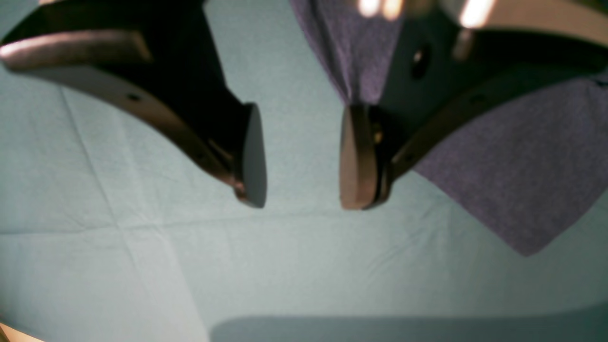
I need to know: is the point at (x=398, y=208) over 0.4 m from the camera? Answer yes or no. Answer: No
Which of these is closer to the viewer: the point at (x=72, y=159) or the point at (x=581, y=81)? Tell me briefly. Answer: Going with the point at (x=581, y=81).
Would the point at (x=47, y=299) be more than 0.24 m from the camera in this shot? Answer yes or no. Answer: Yes
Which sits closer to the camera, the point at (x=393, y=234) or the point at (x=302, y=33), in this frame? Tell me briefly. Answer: the point at (x=302, y=33)
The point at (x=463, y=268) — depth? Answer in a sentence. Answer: It's roughly 0.256 m from the lens.
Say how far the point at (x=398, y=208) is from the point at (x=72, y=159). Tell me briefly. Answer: Just about 0.355 m.
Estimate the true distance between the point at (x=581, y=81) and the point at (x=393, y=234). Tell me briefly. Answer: Best guess: 0.195 m.
